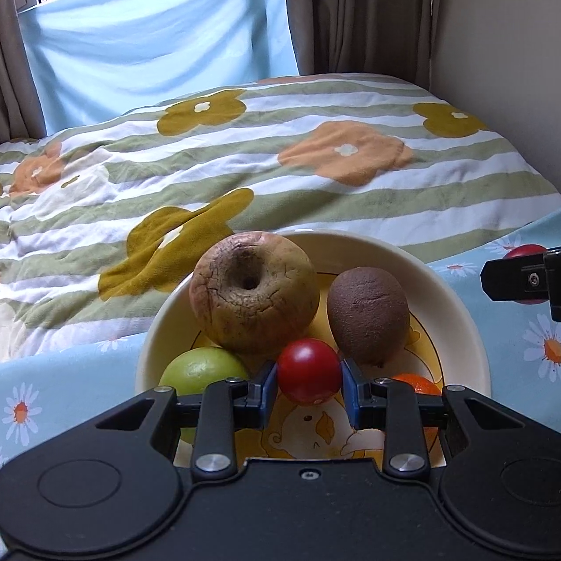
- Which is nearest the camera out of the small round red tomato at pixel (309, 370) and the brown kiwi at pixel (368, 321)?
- the small round red tomato
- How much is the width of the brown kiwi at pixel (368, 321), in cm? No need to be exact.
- 5 centimetres
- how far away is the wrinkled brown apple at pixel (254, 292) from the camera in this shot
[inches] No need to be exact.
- 6 inches
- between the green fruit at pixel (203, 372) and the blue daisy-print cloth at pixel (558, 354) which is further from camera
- the blue daisy-print cloth
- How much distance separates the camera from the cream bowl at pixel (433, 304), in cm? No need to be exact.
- 20 centimetres
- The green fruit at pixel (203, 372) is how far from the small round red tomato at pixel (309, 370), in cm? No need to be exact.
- 5 centimetres
